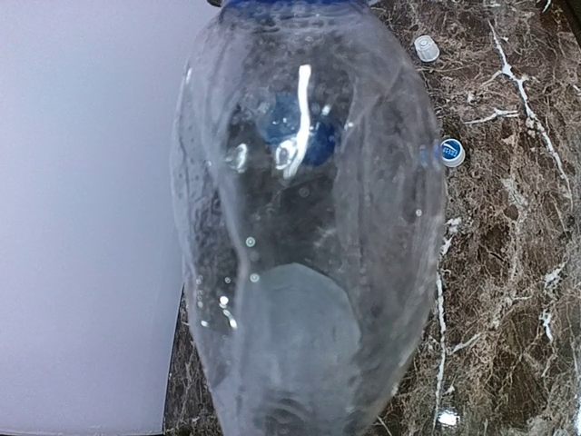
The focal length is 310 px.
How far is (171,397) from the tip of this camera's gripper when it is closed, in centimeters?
61.0

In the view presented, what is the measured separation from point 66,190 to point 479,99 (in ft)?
2.199

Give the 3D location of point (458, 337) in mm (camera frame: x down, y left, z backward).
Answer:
(120, -179, -266)

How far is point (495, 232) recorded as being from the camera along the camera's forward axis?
270 millimetres

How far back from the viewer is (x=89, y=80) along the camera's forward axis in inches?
19.67

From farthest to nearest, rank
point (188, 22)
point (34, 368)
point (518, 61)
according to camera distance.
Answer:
point (188, 22)
point (34, 368)
point (518, 61)

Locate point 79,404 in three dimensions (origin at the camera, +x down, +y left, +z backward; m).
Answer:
(0.374, 0.410, -0.456)

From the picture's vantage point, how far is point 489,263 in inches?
10.47

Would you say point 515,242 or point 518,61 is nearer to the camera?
point 515,242

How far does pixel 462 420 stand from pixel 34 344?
26.11 inches

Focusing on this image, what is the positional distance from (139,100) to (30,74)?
245mm

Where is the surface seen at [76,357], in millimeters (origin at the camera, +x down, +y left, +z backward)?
(268, 400, -470)

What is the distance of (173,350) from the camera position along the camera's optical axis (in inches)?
23.32

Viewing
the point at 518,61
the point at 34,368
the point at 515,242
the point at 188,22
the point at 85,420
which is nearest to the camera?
the point at 515,242

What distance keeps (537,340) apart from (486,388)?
0.069 meters

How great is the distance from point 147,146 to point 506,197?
2.066 feet

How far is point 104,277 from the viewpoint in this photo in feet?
1.738

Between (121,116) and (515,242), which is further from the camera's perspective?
(121,116)

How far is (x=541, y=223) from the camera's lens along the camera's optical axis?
9.31 inches

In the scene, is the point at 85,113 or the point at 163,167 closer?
the point at 85,113

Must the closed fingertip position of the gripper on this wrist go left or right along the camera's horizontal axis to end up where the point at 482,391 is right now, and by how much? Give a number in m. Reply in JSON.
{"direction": "right", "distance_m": 0.194}

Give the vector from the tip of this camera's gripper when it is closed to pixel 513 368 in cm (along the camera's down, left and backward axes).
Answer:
(8.9, -21.8, -12.5)

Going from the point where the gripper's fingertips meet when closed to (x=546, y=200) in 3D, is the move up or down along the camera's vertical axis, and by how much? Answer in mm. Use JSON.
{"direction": "up", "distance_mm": 73}

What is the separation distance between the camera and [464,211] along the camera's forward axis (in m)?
0.299

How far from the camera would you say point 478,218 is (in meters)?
0.286

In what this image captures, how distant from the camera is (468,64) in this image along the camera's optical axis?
32.9cm

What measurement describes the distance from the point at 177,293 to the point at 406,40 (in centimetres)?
66.0
